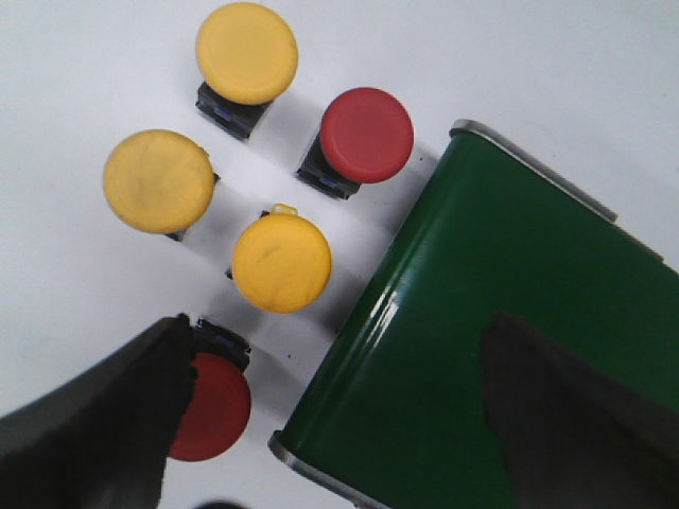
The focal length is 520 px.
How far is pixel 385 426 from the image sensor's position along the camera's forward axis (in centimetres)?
20.9

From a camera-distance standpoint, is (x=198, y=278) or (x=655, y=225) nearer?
(x=198, y=278)

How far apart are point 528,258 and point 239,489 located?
18.3 cm

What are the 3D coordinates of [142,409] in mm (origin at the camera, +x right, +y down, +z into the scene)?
(-35, 31, 92)

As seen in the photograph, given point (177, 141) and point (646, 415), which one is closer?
point (646, 415)

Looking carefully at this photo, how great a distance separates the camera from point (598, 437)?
0.075m

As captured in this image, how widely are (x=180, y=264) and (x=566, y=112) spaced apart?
23.7 centimetres

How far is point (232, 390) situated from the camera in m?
0.192

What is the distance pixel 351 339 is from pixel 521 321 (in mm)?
112

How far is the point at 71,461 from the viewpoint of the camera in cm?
7.0

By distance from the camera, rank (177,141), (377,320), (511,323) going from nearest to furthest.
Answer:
1. (511,323)
2. (177,141)
3. (377,320)

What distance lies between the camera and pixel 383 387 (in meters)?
0.209

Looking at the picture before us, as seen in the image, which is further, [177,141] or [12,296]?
[12,296]

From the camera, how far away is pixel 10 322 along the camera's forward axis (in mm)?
246

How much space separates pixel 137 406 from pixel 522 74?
0.286 m

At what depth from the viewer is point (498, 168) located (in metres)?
0.223

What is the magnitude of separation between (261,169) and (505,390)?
19.2cm

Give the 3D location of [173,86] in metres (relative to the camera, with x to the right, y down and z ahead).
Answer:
(-0.084, -0.073, 0.264)

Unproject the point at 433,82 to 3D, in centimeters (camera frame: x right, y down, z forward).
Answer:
(5.2, -8.4, 29.3)

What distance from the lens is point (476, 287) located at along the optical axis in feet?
0.720

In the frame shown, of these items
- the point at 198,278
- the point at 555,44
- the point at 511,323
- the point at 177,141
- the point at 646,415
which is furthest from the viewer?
the point at 555,44

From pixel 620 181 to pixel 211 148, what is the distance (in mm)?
241

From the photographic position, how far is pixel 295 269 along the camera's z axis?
199 millimetres
